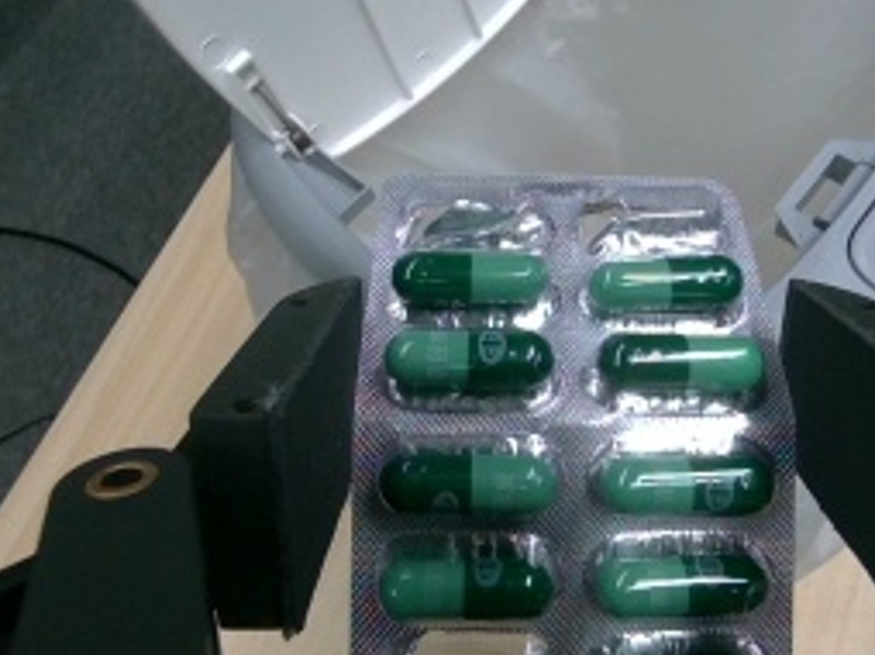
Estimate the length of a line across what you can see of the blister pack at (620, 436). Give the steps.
Physical size ≈ 4.9 cm
Edges: (356, 436), (794, 436)
Size in the image = 794 - 356 = 438 px
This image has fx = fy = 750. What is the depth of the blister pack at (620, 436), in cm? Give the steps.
Depth = focal length · physical size / size in the image = 750 · 4.9 / 438 = 8.4 cm
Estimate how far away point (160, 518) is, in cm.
5.9
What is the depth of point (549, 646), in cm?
7.8
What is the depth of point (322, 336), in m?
0.080
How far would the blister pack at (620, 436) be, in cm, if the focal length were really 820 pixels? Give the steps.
Depth = focal length · physical size / size in the image = 820 · 4.9 / 438 = 9.2 cm
